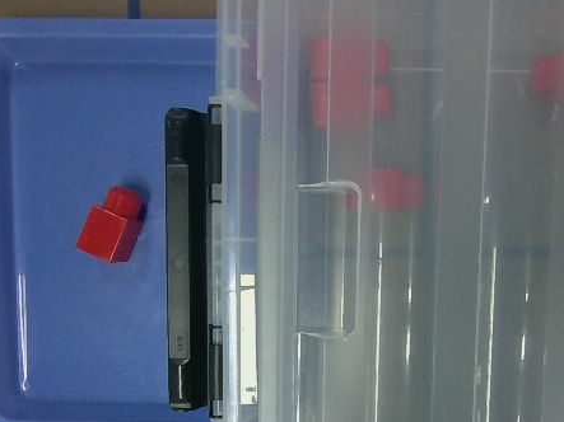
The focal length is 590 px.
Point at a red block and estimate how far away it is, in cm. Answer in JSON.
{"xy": [111, 230], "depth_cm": 45.5}
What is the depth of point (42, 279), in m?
0.49
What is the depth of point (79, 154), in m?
0.48
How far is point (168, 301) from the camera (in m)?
0.34
